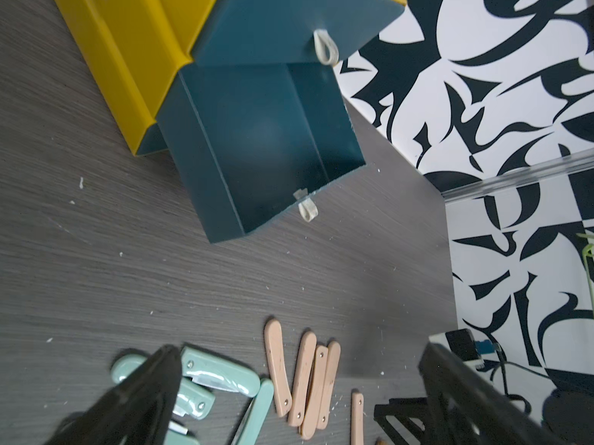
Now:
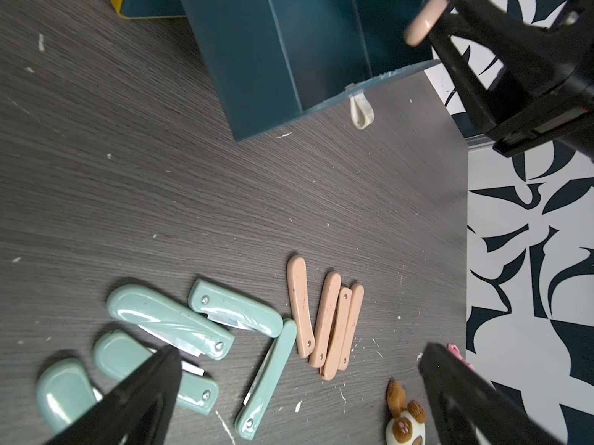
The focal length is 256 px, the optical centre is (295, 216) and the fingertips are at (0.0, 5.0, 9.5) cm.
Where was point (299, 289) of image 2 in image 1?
[275, 350]
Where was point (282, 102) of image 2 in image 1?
[232, 228]
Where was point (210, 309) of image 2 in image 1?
[195, 372]
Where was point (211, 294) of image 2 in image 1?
[195, 359]
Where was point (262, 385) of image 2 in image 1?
[240, 444]
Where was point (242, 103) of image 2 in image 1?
[211, 223]
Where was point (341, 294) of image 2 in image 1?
[317, 352]
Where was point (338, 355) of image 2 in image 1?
[316, 414]
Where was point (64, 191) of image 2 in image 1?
[87, 284]
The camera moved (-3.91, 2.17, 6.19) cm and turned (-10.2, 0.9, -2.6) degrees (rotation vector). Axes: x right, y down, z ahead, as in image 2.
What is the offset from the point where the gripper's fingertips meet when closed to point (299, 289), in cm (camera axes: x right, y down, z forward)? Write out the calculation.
In image 1: (275, 350)
Lens distortion: small
With the camera's turn undone = (275, 350) rotated by (10.2, -0.9, 2.6) degrees = (268, 295)
Shift in x = 268 − 299 = -31 px
Pixels from centre = 268 − 295 = -27 px
Depth = (focal length × move right − pixels from centre × move ahead) ÷ shift = (256 × (-3.91) − (-27) × 6.19) ÷ (-31) = (-1000.96 − (-167.13)) ÷ (-31) = -833.83 ÷ (-31) = 26.9 cm
Right of the camera ≈ 0.4 cm
Down from the camera ≈ 7.2 cm
From the fingertips = (right, down, depth) − fingertips = (0.4, 7.2, 26.9) − (0.0, 5.0, 9.5) = (0.4, 2.2, 17.4) cm
Is that point where the fingertips would close? no
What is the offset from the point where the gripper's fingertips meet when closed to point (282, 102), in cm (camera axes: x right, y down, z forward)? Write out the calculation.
In image 1: (232, 228)
Lens distortion: small, but non-square pixels can throw off triangulation
Depth by eye ≈ 11.4 cm
Right of the camera ≈ -0.6 cm
Down from the camera ≈ -4.7 cm
From the fingertips = (right, down, depth) − fingertips = (-0.6, -4.7, 11.4) − (0.0, 5.0, 9.5) = (-0.6, -9.7, 1.9) cm
Is that point where the fingertips would close? no
